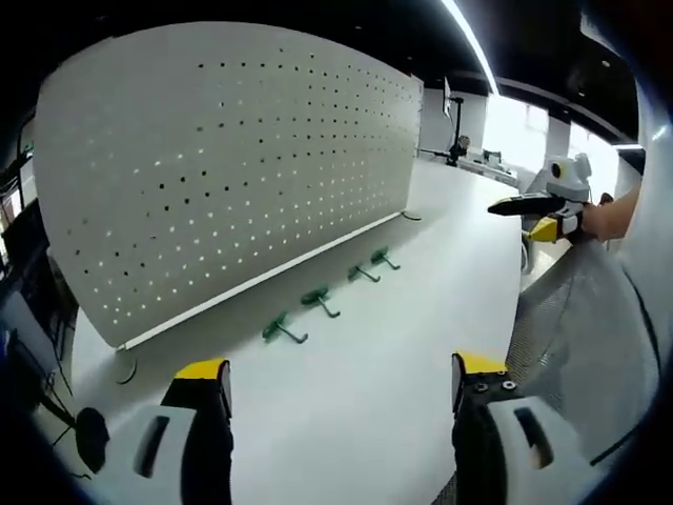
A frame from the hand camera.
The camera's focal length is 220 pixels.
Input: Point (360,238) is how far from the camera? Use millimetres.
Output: Somewhere near 462 millimetres.
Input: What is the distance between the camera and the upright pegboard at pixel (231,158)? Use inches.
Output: That's 8.7 inches.
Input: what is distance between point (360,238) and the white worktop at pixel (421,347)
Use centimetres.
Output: ~27.3 centimetres
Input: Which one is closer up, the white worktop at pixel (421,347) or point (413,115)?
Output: The white worktop at pixel (421,347) is nearer the lens.
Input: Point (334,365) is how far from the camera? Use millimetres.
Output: Looks like 220 millimetres.
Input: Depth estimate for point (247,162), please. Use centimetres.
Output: Roughly 23.9 centimetres from the viewpoint.
